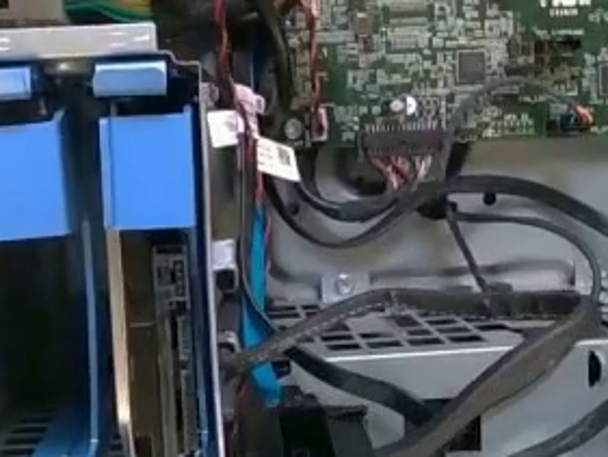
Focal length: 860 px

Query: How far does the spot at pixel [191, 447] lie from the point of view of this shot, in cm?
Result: about 20.7 centimeters
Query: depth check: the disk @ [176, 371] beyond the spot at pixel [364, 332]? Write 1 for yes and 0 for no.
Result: 0
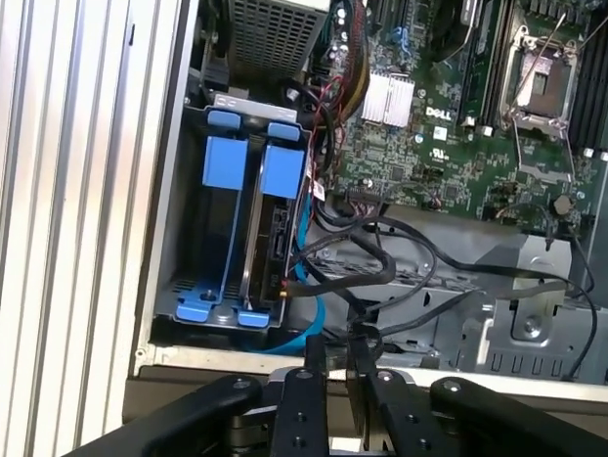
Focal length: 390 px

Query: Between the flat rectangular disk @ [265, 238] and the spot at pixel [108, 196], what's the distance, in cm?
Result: about 19.9 centimeters
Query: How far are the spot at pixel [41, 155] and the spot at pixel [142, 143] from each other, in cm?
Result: about 8.3 centimeters
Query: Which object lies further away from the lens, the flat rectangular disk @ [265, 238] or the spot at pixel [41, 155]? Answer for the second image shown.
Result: the spot at pixel [41, 155]
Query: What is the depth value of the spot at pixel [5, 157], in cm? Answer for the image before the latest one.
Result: about 18.9 centimeters
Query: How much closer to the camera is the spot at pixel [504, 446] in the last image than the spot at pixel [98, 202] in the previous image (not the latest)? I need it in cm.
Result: 12.5 centimeters
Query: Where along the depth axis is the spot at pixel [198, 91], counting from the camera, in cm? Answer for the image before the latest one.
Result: about 19.6 centimeters
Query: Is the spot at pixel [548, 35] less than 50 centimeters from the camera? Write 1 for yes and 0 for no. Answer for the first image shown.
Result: 1
